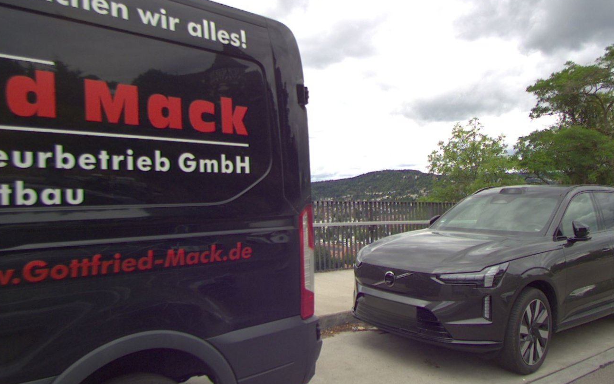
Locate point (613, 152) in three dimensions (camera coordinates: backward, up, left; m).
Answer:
(-18.55, 1.53, -12.32)

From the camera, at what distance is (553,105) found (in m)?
24.5

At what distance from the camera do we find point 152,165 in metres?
2.05

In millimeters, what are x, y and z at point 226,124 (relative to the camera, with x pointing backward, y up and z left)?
(-2349, 318, 397)

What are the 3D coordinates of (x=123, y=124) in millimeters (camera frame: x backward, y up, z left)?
(-1986, 265, 757)

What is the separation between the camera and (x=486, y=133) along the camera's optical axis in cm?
2274

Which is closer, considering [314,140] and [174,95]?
[174,95]

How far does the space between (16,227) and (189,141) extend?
0.77 metres

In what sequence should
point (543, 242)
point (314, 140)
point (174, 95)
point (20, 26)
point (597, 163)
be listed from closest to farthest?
point (20, 26)
point (174, 95)
point (314, 140)
point (543, 242)
point (597, 163)

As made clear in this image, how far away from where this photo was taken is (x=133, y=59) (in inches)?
80.6

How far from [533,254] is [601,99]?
68.0ft

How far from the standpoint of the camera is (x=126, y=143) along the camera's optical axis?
201 centimetres

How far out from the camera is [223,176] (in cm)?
231

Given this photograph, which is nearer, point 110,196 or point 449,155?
point 110,196

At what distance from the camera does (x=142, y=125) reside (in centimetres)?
208

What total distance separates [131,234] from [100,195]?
0.65 feet

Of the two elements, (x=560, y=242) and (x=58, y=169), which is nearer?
(x=58, y=169)

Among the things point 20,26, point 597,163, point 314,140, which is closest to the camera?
point 20,26

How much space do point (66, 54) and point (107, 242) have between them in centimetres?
72

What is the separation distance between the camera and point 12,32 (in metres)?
1.82

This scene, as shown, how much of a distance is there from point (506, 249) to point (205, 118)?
3.11 meters

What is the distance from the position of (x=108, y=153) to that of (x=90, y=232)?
0.32 meters

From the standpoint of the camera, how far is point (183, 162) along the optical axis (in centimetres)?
221
